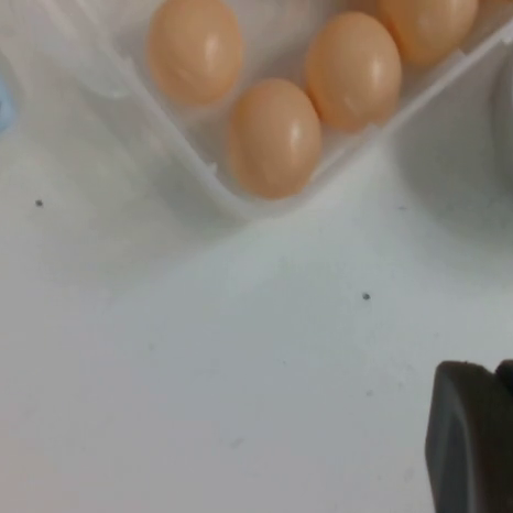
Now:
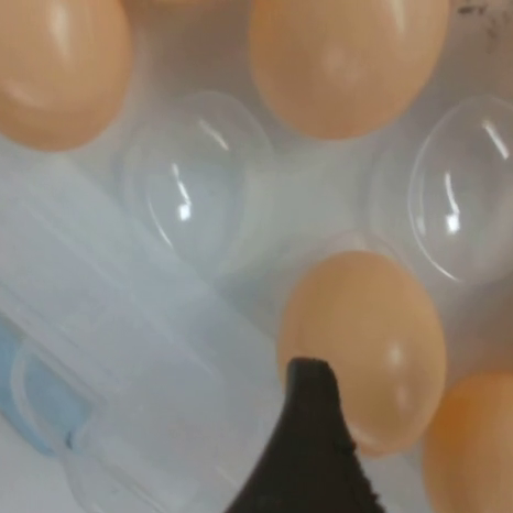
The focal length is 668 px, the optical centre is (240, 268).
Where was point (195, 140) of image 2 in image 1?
out of view
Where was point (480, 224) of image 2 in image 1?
[299, 14]
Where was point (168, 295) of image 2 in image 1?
[102, 42]
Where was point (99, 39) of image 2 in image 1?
out of view
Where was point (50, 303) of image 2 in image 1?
[16, 45]
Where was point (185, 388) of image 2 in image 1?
[100, 121]
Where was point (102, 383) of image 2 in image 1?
[42, 107]
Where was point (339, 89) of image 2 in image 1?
out of view
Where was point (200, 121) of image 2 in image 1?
out of view
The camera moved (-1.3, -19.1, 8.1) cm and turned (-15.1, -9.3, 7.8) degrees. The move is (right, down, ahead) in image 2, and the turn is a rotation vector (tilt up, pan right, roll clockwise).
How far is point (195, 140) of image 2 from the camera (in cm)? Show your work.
In image 1: out of view, so can't triangulate
Depth by eye ≈ 18.9 cm
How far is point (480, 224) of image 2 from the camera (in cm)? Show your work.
In image 1: (299, 14)
Lens distortion: small
Without the rotation = (299, 14) rotated by (15.1, 9.3, -7.8) degrees = (374, -242)
Parallax in y = -242 − 224 = -466 px
Pixels from centre = -242 − 268 = -510 px
Depth = (focal length × move down − pixels from centre × move ahead) ÷ parallax = (668 × (-19.1) − (-510) × 8.1) ÷ (-466) = (-12758.8 − (-4131)) ÷ (-466) = -8627.8 ÷ (-466) = 18.5 cm
